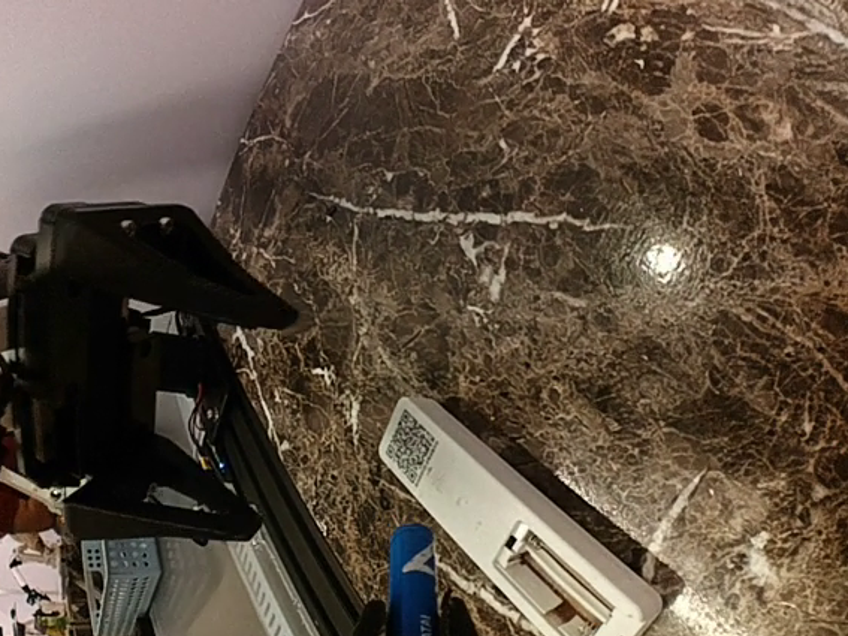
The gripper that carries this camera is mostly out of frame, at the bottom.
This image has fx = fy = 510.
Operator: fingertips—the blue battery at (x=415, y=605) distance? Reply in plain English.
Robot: Measured at the fingertips, my distance to the blue battery at (x=415, y=605) is 6mm.
